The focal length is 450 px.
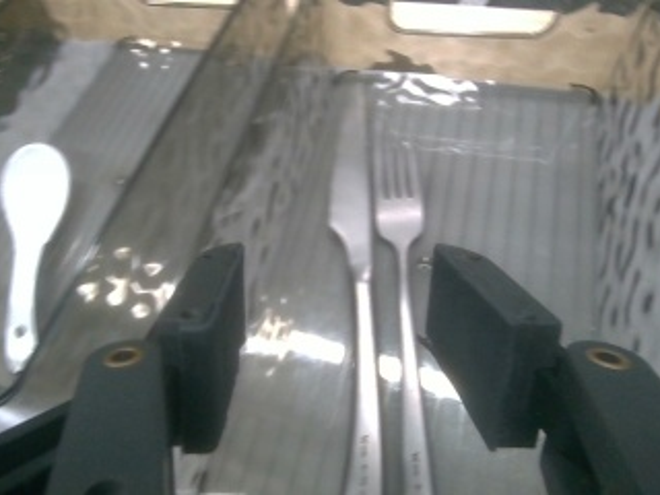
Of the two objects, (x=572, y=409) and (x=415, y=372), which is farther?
(x=415, y=372)

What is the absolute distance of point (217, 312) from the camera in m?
0.07

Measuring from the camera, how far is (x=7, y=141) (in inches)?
10.39

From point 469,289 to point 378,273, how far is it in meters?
0.14

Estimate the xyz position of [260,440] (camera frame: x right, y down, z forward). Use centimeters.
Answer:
(-3.0, 8.4, 19.1)

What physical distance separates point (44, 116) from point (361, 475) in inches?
11.49

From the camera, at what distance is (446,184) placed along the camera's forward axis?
0.24m

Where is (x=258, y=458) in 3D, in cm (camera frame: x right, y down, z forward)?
(-3.0, 9.0, 18.8)

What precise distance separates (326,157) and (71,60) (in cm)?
20.8

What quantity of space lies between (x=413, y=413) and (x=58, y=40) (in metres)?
0.34

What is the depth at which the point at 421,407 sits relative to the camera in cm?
18.9

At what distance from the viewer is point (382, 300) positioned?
216 millimetres

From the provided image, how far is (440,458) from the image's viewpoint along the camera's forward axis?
0.18 m

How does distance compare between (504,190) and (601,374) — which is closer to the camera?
(601,374)

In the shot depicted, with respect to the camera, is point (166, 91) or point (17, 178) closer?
point (17, 178)

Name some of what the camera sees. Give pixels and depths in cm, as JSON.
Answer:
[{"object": "fork", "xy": [399, 236], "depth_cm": 23.1}]

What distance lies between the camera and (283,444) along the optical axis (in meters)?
0.19

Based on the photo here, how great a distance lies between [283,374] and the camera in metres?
0.20
